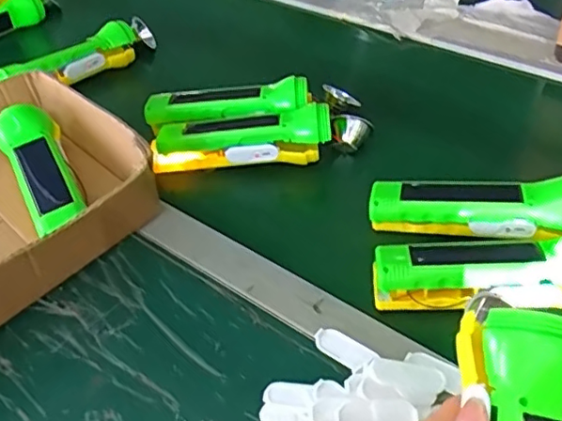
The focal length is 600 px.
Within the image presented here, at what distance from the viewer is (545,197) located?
18.07 inches

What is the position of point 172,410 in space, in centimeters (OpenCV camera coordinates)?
(-7.1, 13.1, 39.4)

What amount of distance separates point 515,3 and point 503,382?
0.626 meters

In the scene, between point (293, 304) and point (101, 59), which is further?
point (101, 59)

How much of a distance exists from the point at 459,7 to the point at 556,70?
0.172 meters

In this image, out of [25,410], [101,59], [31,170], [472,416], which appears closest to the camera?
[472,416]

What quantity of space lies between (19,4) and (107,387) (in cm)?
64.1

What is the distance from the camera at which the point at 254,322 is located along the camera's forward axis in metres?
0.440

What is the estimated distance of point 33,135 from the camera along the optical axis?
53.5cm

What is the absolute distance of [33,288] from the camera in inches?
17.67

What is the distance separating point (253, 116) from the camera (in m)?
0.600

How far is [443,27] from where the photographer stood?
0.773 meters

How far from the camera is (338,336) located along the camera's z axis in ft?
1.397

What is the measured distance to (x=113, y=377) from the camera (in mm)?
413

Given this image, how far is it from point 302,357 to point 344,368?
0.099 feet

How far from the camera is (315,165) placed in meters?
0.595

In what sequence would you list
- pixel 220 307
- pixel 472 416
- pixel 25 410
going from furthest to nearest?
pixel 220 307, pixel 25 410, pixel 472 416

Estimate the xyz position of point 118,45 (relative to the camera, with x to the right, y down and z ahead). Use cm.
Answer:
(-20.0, -20.3, 73.9)

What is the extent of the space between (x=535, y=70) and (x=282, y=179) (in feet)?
1.089

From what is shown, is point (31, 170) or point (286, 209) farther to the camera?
point (286, 209)

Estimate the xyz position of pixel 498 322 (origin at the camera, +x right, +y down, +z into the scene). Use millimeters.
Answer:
(105, 54, 290)

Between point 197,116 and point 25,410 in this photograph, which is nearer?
point 25,410

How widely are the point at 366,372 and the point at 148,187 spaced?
9.23 inches
